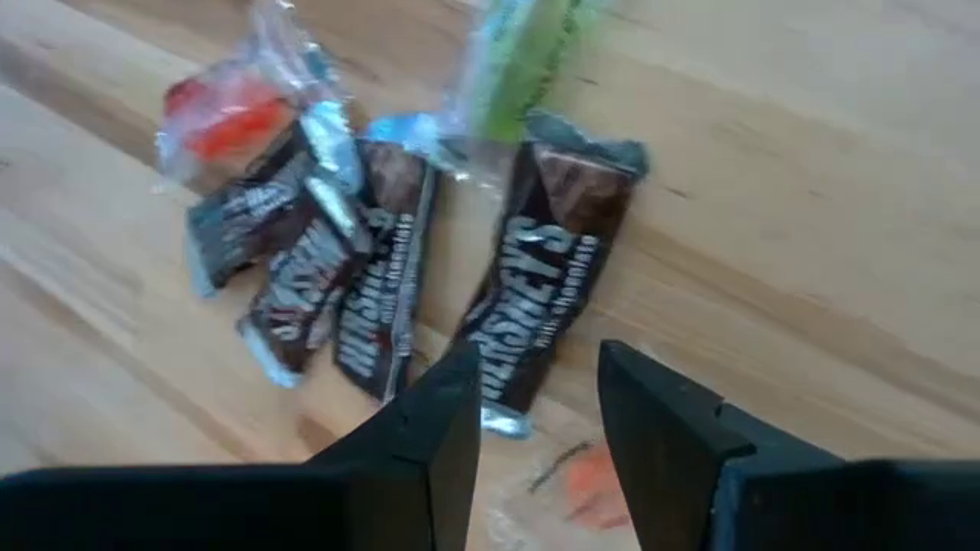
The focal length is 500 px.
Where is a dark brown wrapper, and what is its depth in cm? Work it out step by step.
Position in the image: (287, 322)
Opposite edges: (271, 263), (341, 295)
Apparent size = √((341 − 271)² + (295 − 263)²) = 77 px
True size ≈ 2.3 cm
Depth = focal length × true size ÷ apparent size = 500 × 2.3 ÷ 77 = 14.9 cm
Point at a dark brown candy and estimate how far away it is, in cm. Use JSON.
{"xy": [576, 175], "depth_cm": 11.2}
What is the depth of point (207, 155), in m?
0.17
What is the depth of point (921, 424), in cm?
10.5
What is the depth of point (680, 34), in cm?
10.9
